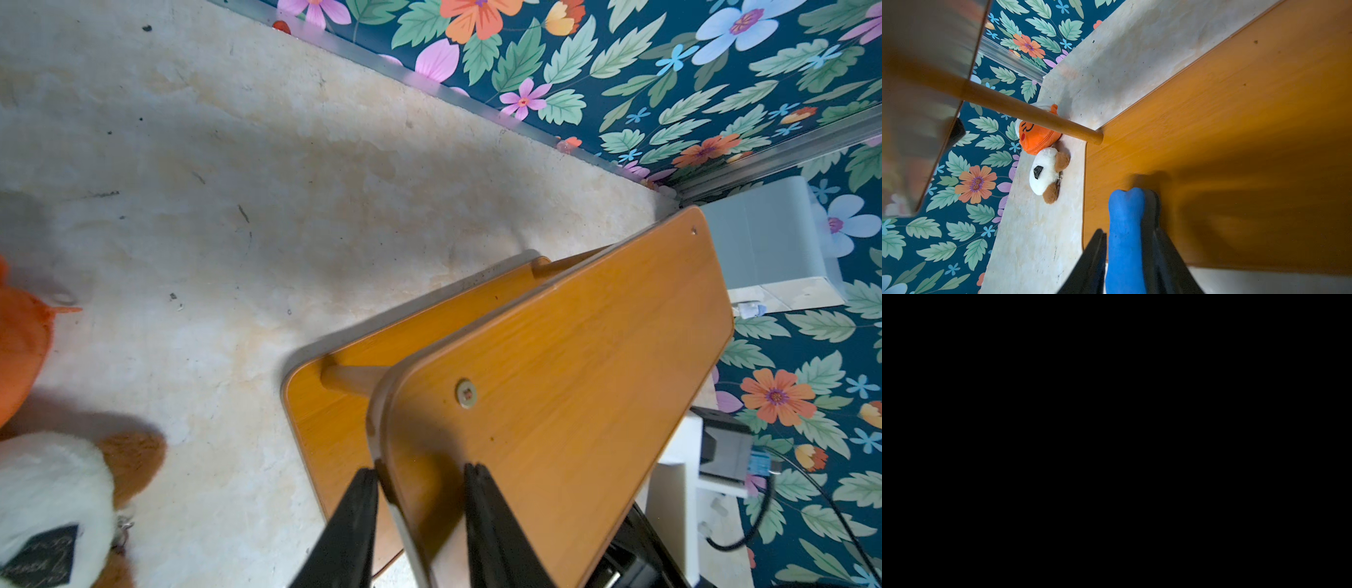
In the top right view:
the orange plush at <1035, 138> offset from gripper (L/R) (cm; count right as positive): -15.6
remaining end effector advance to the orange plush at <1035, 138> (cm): 19.6
